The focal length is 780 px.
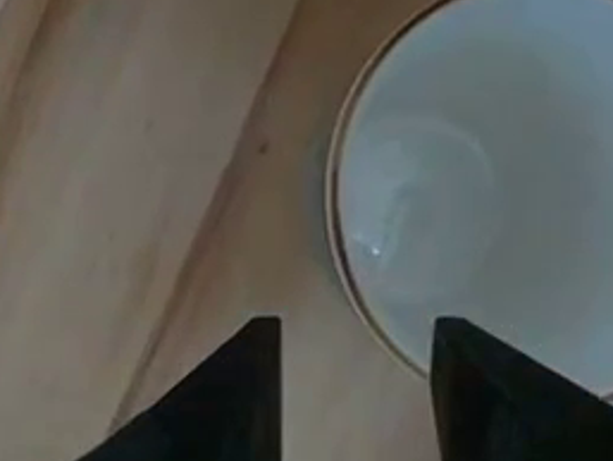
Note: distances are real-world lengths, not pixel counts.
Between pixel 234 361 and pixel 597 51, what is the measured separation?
0.133 meters

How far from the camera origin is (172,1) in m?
0.275

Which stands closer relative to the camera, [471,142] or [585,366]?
[585,366]

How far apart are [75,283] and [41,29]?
0.292 ft

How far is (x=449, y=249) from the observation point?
11.07 inches

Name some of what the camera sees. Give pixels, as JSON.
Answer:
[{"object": "white mug", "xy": [533, 182]}]

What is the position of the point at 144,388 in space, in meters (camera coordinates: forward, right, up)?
(0.271, -0.057, -0.055)

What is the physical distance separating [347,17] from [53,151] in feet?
0.379

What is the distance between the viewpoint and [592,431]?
0.236 feet

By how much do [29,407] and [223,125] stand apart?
0.119 m

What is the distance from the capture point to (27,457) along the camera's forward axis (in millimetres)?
265

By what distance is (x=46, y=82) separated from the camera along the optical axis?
0.268 metres

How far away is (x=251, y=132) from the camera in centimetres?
27.7

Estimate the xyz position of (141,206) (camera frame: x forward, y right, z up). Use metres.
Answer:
(0.272, -0.058, 0.008)

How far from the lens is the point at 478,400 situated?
0.087m

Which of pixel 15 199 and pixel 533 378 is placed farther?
pixel 15 199

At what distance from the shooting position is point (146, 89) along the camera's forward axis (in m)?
0.273
